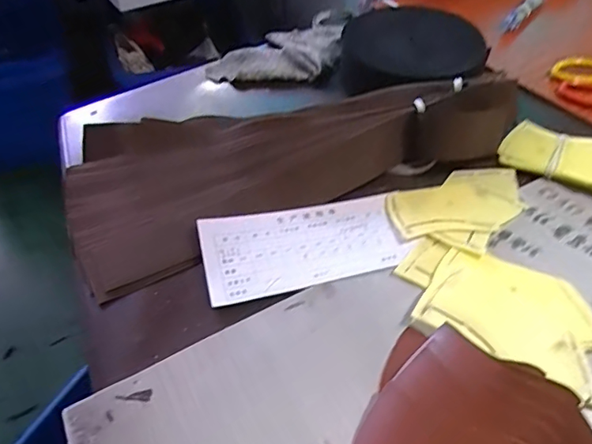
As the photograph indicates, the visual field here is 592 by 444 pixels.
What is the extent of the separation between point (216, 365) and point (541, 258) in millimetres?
305

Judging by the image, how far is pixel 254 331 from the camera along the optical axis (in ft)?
1.33

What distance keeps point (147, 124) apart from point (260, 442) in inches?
15.52

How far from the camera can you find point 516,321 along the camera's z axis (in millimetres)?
401

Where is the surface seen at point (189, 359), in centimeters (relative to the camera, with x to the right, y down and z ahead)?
(-8.4, 10.8, 39.1)

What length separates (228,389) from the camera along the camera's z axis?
37.1 centimetres

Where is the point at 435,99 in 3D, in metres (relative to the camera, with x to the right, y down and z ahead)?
(0.153, -0.134, 0.545)

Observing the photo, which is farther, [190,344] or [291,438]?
[190,344]

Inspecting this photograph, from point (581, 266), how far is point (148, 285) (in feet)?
1.28

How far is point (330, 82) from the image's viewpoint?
2.254 feet

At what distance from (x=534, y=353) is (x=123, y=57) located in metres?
1.92

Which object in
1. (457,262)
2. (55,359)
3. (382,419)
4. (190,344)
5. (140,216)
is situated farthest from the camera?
(55,359)

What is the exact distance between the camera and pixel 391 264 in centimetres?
45.2

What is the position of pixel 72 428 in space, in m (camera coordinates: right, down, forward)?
(-0.159, 0.147, 0.353)

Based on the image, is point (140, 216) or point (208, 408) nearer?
point (208, 408)

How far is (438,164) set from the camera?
0.55 m

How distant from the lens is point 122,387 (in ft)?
1.23

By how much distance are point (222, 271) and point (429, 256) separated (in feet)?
0.61

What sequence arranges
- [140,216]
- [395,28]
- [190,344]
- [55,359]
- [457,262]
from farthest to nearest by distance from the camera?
[55,359], [395,28], [140,216], [457,262], [190,344]

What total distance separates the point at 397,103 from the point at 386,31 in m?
0.17

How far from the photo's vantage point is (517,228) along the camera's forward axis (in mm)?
480

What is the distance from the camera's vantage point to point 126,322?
0.42 m
